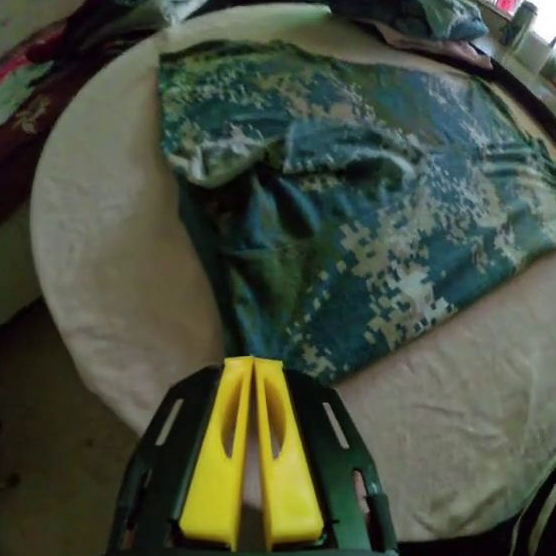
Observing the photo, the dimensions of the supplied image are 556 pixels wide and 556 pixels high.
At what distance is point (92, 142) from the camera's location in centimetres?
33.0

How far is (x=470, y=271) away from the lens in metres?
0.27

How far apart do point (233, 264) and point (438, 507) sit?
0.30 metres

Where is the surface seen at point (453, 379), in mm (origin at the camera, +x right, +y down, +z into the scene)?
(172, 85, 229)

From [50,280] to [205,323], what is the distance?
18.4 cm

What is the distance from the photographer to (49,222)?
0.27 m

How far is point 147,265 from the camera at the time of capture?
0.822 feet

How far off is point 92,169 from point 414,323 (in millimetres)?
401

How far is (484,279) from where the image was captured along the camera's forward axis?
0.873 ft

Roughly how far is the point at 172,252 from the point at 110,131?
9.66 inches

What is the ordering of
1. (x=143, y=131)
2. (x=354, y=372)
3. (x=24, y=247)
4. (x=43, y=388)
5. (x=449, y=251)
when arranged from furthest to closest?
(x=43, y=388), (x=24, y=247), (x=143, y=131), (x=449, y=251), (x=354, y=372)

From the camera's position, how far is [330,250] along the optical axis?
26.0cm

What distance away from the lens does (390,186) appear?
0.978 ft

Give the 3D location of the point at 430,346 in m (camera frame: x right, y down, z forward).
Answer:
(0.145, 0.056, 0.240)

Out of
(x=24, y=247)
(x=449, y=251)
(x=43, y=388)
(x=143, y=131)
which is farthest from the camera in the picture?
(x=43, y=388)

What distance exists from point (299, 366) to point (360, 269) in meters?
0.10

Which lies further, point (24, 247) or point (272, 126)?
point (24, 247)

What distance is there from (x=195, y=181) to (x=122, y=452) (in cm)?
109.7

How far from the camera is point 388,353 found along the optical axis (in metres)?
0.23

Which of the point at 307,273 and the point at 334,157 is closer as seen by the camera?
the point at 307,273

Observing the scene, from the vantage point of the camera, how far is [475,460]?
19.7cm

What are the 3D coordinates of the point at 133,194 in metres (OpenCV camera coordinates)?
(-0.154, -0.100, 0.286)
